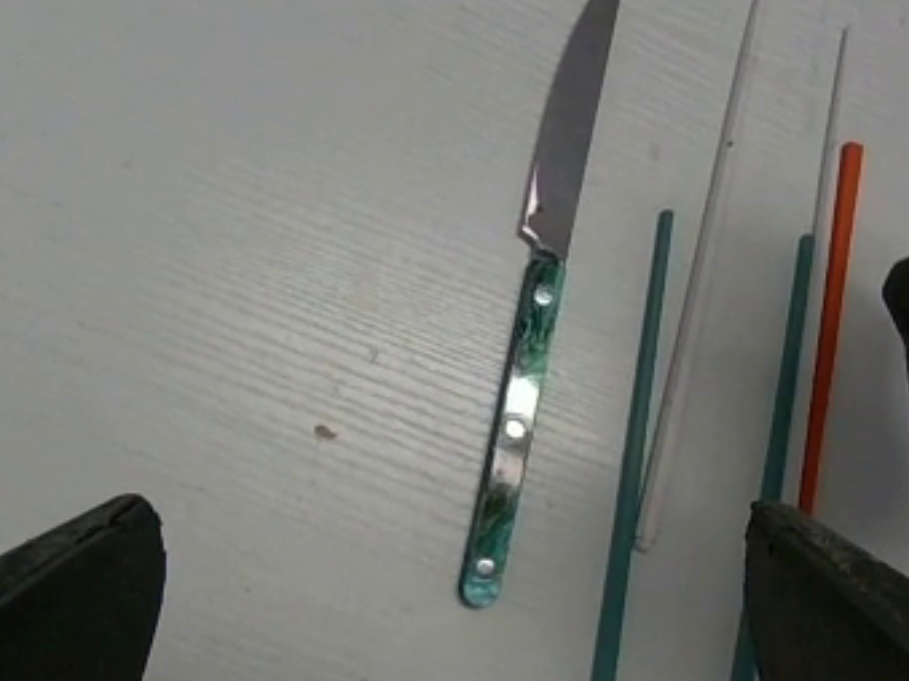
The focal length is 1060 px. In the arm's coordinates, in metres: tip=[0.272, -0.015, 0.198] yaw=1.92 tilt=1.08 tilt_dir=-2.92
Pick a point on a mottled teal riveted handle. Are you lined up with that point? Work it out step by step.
Mottled teal riveted handle: at (548, 264)
Where the gripper would land if it went straight down: (329, 566)
Gap right in the picture ≈ 0.070 m
Gap up in the picture ≈ 0.100 m
Picture right, in the arm's axes = (cos(yaw), sin(yaw)) = (cos(1.92), sin(1.92)) = (-0.342, 0.940)
Picture up, in the arm's axes = (-sin(yaw), cos(yaw)) = (-0.940, -0.342)
Move = gap right × picture right + gap up × picture up = 0.070 × (-0.342, 0.940) + 0.100 × (-0.940, -0.342) = (-0.118, 0.032) m
New position = tip + move = (0.272, -0.015) + (-0.118, 0.032) = (0.154, 0.017) m
Distance to move = √((-0.118)² + 0.032²) = 0.122 m
Lined up (within 0.02 m)? 0.122 ≥ 0.02, so no
